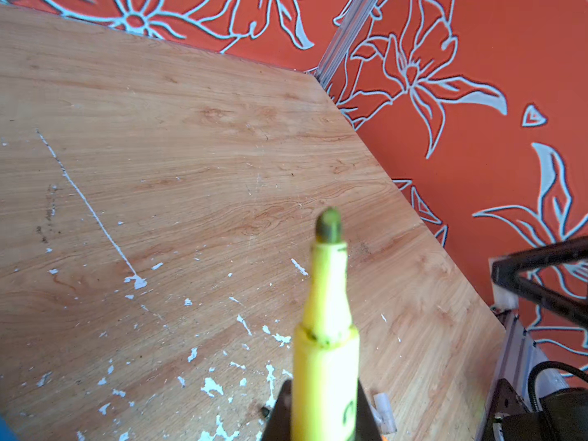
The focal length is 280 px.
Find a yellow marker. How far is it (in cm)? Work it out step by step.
Position in the image: (326, 344)
Edge pixels: (294, 349), (359, 351)
Size in pixels = √((359 − 294)² + (351 − 349)²) = 65 px
Physical size ≈ 1.4 cm
Depth = focal length × physical size / size in pixels = 280 × 1.4 / 65 = 6.0 cm
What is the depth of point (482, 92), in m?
0.564
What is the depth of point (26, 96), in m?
0.279
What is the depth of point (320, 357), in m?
0.058
